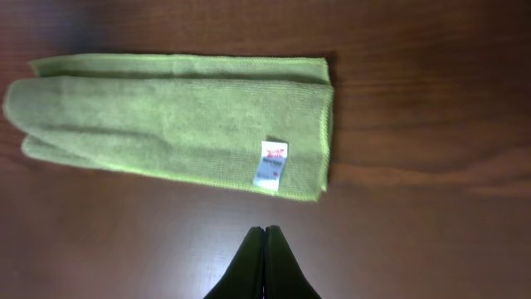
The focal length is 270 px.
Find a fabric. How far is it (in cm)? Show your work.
Position in the image: (167, 116)
Opposite edges: (166, 178), (169, 56)
Apparent size = √((169 - 166)² + (178 - 56)²) = 122 px
Real size ≈ 11.7 cm
Distance = focal length · real size / apparent size = 270 · 11.7 / 122 = 25.9 cm
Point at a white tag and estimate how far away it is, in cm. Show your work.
Position in the image: (266, 179)
Opposite edges: (265, 187), (276, 142)
Apparent size = √((276 - 265)² + (187 - 142)²) = 46 px
Real size ≈ 3.7 cm
Distance = focal length · real size / apparent size = 270 · 3.7 / 46 = 21.7 cm
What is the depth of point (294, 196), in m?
0.211
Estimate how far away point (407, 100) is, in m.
0.215
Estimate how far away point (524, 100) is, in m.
0.198
